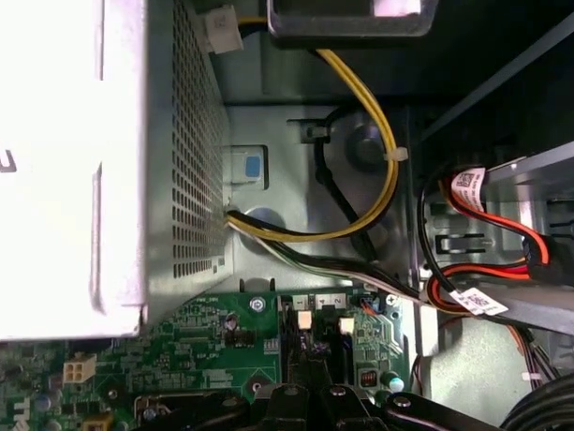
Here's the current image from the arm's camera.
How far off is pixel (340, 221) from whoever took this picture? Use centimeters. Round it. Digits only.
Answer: 22
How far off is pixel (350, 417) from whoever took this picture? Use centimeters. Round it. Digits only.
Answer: 9
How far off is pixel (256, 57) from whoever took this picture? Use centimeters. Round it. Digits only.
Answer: 16
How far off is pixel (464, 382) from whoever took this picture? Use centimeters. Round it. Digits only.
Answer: 22
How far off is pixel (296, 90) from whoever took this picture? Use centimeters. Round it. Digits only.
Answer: 20
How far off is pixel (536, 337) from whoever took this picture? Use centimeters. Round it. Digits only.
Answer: 17
